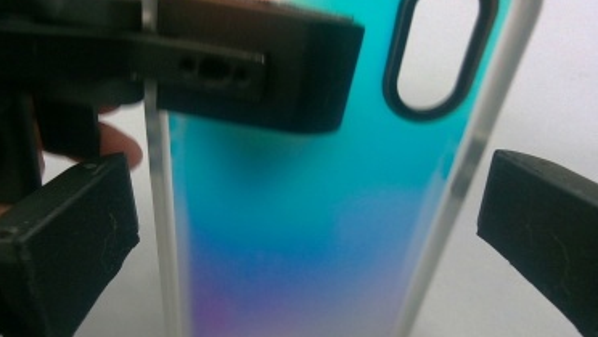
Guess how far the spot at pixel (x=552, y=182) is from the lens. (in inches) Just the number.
3.4
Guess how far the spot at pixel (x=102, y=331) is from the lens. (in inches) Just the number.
8.0
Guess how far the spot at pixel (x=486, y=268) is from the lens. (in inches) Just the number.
6.5
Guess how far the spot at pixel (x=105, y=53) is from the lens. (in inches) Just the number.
2.1
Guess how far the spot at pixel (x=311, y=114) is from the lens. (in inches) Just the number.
2.5
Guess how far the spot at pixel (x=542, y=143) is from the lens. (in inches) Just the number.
7.7
